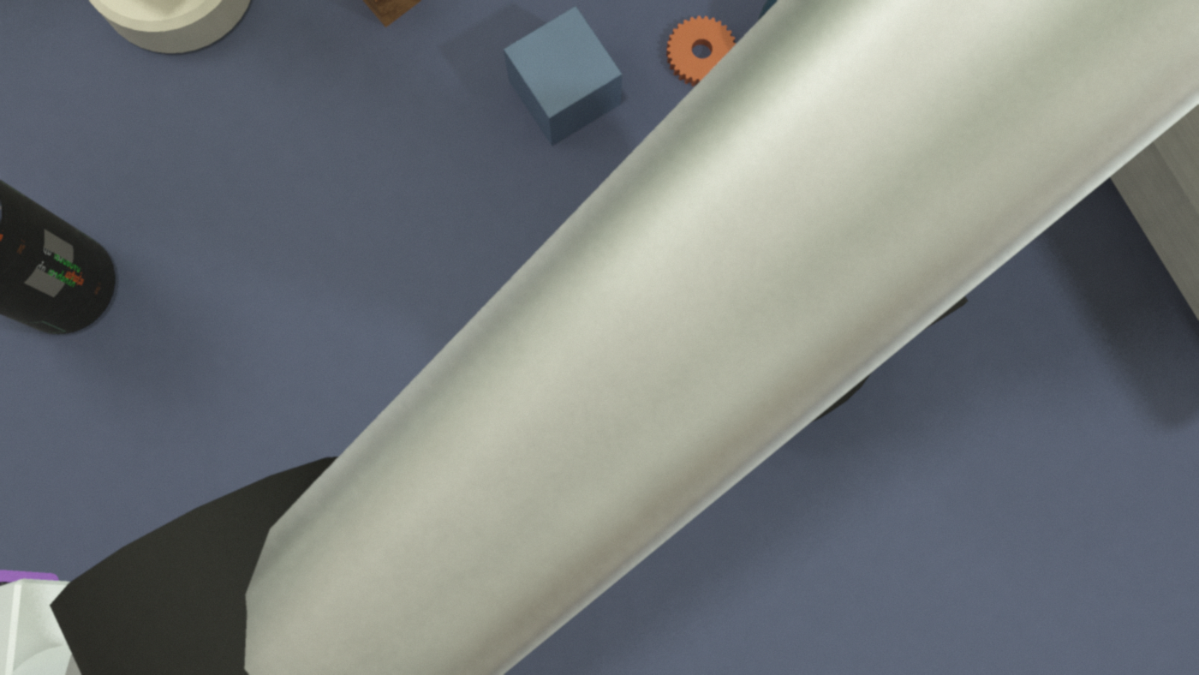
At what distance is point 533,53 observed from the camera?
617mm

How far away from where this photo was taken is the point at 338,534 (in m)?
0.28

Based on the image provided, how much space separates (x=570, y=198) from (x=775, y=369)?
423 mm

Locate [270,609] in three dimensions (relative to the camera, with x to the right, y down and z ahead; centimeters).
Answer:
(-7.7, 6.4, 29.3)

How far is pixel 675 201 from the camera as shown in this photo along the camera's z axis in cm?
23.3

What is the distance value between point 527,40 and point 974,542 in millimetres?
332

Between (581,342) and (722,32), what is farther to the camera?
(722,32)

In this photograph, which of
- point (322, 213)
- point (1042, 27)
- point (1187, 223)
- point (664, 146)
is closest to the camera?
point (1042, 27)

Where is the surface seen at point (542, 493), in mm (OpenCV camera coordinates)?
(-12, 32, 254)

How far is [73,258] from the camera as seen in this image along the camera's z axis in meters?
0.58

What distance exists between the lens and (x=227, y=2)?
63.9 cm

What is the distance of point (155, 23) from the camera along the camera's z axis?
2.059 ft

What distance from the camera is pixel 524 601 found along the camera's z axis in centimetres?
27.2

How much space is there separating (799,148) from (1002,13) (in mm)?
39

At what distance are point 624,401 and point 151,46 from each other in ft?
1.64

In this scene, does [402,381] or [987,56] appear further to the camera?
[402,381]

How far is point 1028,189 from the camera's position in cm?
21.6

